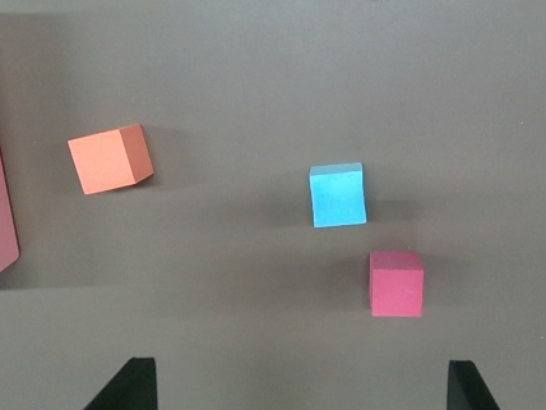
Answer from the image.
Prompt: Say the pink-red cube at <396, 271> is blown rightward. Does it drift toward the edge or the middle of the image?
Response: the edge

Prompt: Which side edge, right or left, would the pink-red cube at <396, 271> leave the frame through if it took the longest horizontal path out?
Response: left

